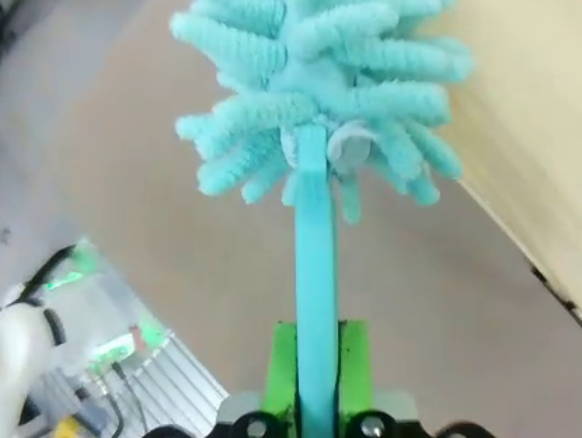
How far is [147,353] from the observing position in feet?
2.770

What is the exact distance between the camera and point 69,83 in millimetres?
1777

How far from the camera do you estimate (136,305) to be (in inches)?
33.21

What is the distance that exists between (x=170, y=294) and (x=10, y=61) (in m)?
1.795

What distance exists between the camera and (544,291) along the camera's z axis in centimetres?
51.8

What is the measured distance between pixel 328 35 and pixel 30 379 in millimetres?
683

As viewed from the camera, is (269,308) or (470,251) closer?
(470,251)

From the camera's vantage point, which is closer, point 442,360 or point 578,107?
point 578,107

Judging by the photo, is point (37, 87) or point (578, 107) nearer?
point (578, 107)

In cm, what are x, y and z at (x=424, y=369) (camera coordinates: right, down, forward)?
(15.8, 17.8, 56.8)

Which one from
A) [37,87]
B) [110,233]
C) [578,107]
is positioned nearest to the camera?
[578,107]

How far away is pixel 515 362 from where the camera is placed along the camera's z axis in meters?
0.532

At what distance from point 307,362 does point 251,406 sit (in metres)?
0.017

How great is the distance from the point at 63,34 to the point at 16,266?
3.185ft

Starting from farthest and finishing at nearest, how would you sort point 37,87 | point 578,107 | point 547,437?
point 37,87
point 547,437
point 578,107

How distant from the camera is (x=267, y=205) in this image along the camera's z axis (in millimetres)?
614

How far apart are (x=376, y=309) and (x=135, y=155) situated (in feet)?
1.242

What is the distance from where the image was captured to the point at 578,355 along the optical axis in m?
0.508

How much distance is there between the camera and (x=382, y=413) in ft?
0.339

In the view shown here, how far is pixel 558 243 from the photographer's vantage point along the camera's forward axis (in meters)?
0.209

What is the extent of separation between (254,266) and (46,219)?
1528 mm

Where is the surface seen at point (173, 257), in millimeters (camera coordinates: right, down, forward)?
(-157, 51, 661)

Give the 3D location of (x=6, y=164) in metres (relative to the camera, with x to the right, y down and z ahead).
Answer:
(-1.211, -0.238, 1.918)
